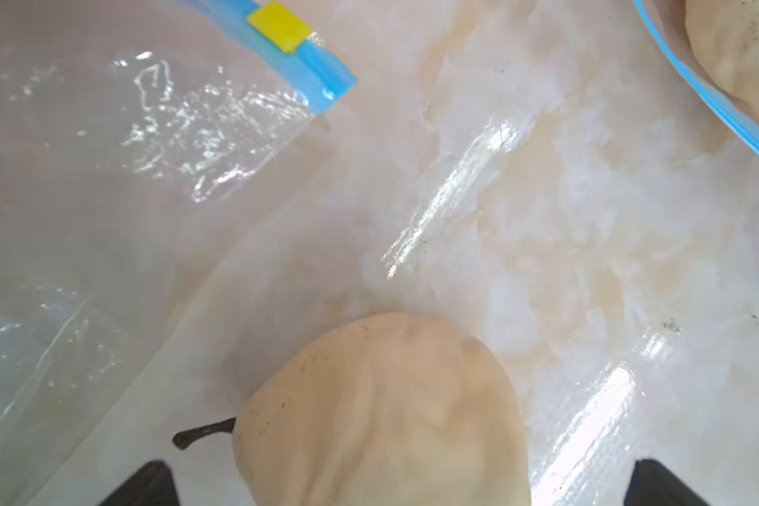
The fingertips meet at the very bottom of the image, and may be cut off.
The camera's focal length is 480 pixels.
Tell me the distance from the viewpoint to the loose pear at 382,504.
114 millimeters.
In the gripper's frame of reference, is the loose pear at 382,504 up or down from the jaws' axis, and how much?
22 millimeters down.
